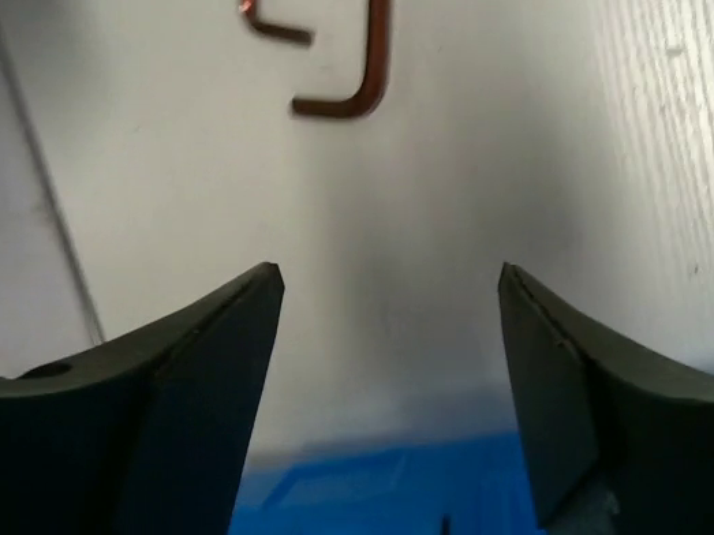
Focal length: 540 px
In the left-right direction, the hex key at (362, 104) is displaced from the claw by 1.8cm to the left.
The hex key at (362, 104) is at a depth of 25.0cm.
